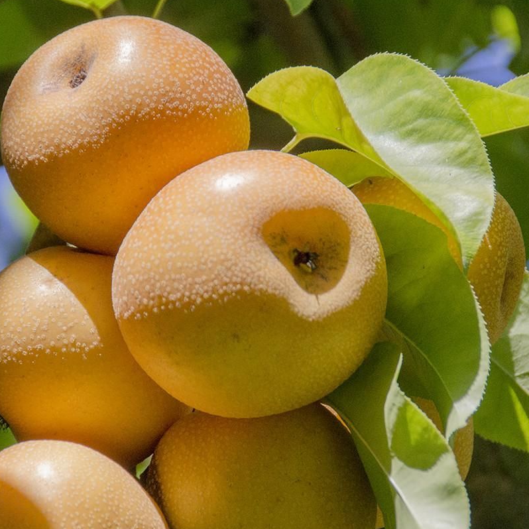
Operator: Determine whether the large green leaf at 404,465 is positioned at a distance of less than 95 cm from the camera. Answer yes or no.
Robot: yes
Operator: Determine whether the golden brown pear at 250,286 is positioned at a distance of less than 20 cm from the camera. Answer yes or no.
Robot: no
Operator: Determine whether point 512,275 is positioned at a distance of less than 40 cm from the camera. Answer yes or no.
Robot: no
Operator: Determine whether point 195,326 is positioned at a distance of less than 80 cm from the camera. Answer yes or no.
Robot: yes
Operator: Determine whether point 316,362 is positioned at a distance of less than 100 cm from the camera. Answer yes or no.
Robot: yes
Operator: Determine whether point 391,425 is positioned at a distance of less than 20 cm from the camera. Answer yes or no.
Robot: no
